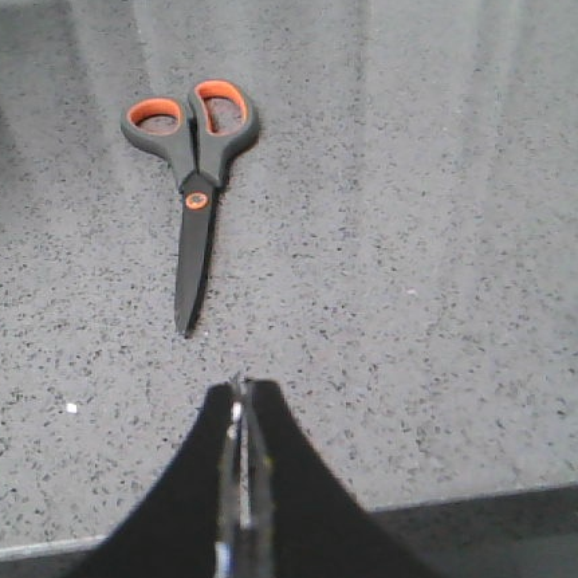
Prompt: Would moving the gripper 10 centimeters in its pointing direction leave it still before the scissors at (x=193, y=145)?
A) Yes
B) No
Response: A

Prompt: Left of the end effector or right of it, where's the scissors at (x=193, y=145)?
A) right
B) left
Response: B

